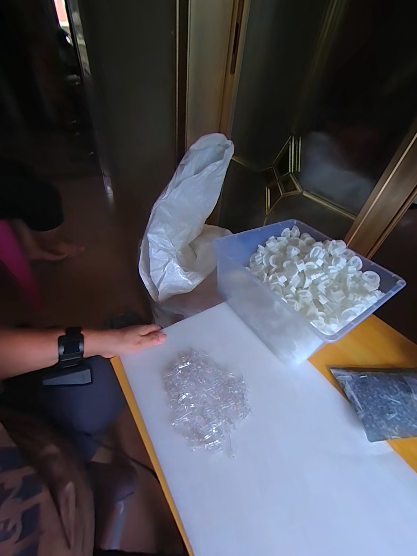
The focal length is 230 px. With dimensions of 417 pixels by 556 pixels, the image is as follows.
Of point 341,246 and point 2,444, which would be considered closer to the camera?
point 2,444

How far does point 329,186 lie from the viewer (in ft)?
3.931

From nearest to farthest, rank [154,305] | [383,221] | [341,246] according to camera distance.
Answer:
1. [341,246]
2. [383,221]
3. [154,305]

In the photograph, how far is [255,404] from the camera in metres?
0.388

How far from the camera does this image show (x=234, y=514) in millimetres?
291

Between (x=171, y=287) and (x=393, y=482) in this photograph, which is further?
(x=171, y=287)

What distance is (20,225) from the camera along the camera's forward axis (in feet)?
3.031

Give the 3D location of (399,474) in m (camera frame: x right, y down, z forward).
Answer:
(0.280, 0.289, 0.334)

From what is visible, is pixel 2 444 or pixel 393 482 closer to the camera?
pixel 2 444

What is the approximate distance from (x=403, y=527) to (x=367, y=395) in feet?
0.529

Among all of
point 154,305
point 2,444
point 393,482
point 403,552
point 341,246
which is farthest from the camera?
point 154,305

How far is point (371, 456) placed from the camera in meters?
0.350

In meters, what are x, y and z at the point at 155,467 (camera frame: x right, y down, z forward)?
(-0.075, 0.270, 0.324)

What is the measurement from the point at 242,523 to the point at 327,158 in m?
1.437

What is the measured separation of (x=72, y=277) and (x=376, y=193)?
1.233m

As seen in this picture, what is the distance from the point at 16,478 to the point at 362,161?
5.472ft

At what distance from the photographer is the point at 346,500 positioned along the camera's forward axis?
0.306 meters

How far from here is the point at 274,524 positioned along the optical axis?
11.31 inches

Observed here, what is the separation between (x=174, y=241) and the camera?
0.724 metres

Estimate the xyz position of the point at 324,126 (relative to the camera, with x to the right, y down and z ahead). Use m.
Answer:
(0.532, -0.691, 1.039)

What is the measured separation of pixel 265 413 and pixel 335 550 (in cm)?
15.8

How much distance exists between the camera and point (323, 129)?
1054 mm

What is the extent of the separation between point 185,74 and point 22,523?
1.168 m
